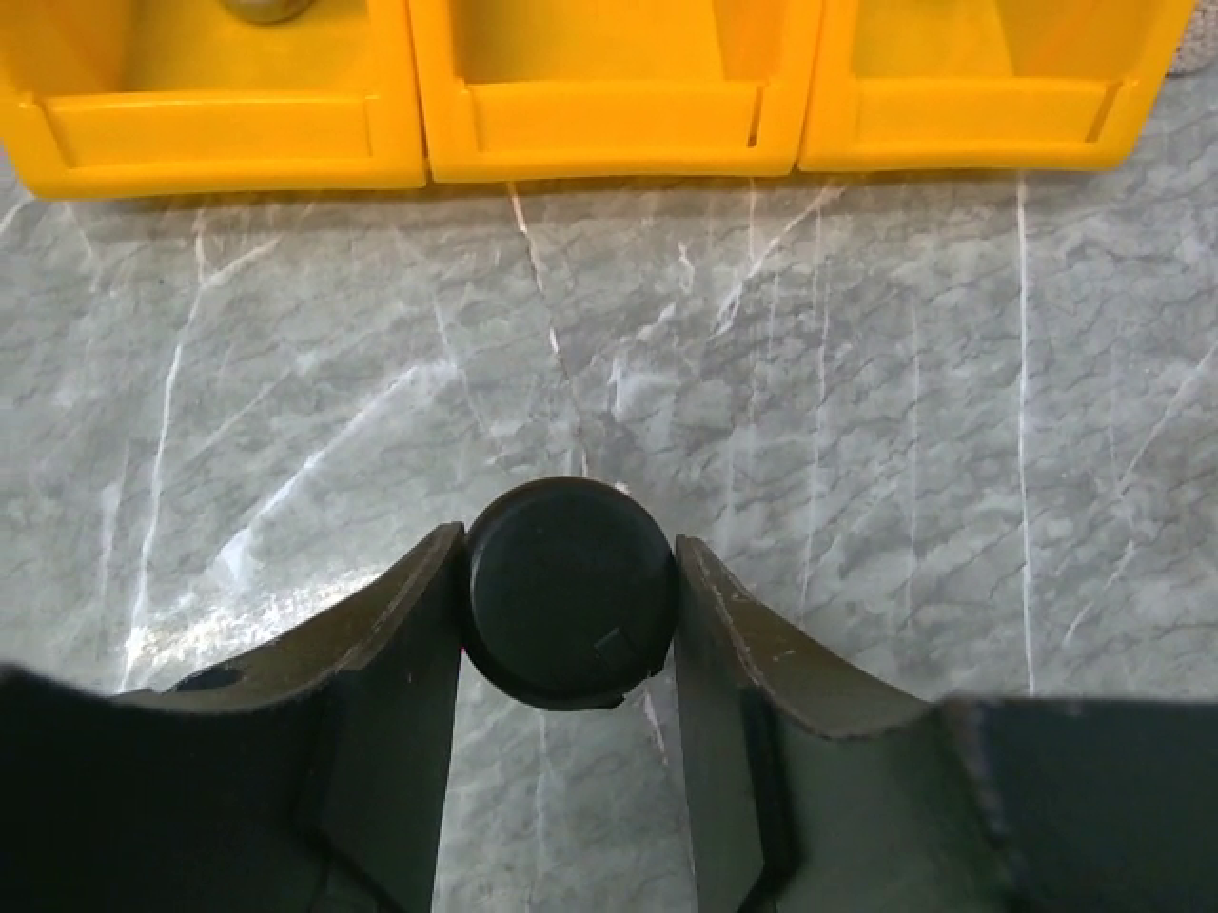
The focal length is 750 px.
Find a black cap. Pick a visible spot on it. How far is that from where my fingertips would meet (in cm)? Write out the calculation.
Where the fingertips would meet: pixel (576, 550), depth ~ 14.9 cm
Black cap: pixel (566, 594), depth ~ 12.7 cm
Ahead = object depth - fingertip depth = 12.7 - 14.9 = -2.2 cm
Right of the fingertips ~ -0.1 cm
Down from the fingertips ~ 0.5 cm
Distance = sqrt(ahead**2 + right**2 + down**2) = sqrt((-2.2)**2 + (-0.1)**2 + 0.5**2) = 2.3 cm
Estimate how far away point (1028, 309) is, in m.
0.274
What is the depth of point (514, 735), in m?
0.223
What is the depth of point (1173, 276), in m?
0.283
